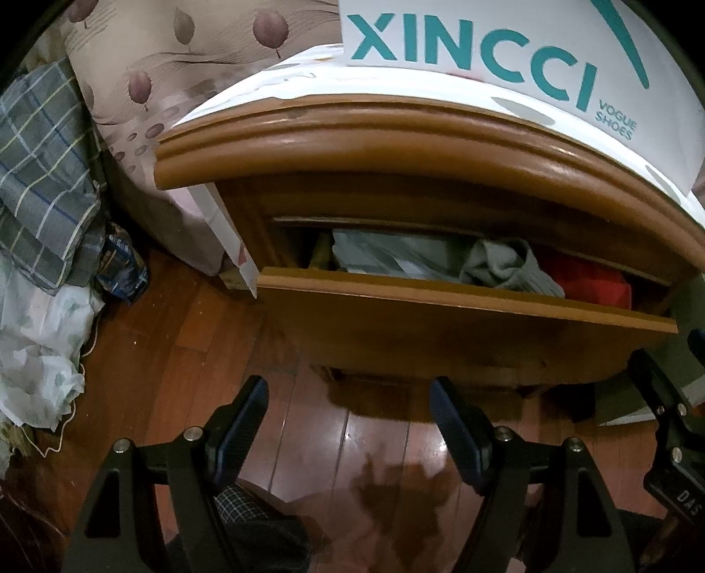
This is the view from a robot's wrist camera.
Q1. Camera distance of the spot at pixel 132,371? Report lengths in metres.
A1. Looks like 0.561 m.

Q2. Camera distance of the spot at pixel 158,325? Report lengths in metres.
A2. Looks like 0.630 m.

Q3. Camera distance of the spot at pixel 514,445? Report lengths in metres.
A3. Looks like 0.062 m.

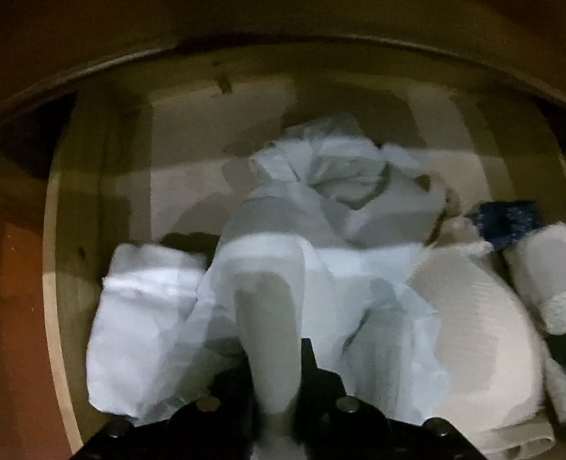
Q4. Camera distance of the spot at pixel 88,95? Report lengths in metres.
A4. Looks like 0.160 m.

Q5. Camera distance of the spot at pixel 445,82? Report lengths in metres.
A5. Looks like 0.234 m.

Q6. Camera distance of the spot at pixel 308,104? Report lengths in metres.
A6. Looks like 0.223 m.

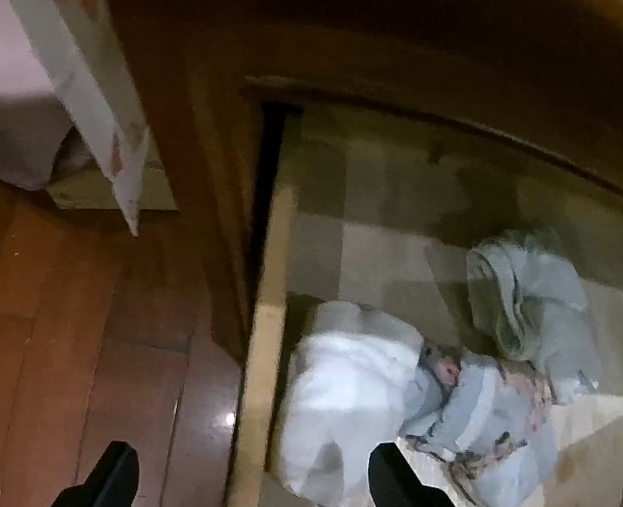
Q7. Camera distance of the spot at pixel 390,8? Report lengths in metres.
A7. Looks like 0.078 m.

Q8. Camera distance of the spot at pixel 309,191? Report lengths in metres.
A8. Looks like 0.252 m.

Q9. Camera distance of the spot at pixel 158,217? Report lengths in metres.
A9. Looks like 0.528 m.

